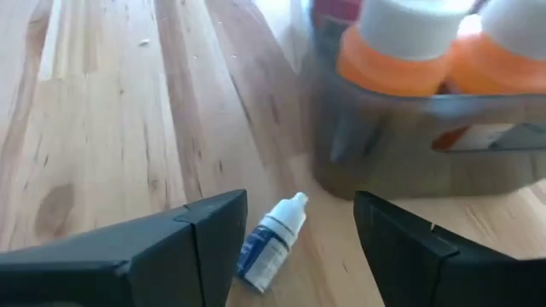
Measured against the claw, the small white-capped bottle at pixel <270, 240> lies left.
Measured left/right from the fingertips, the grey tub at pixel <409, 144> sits 0.037 m to the right.
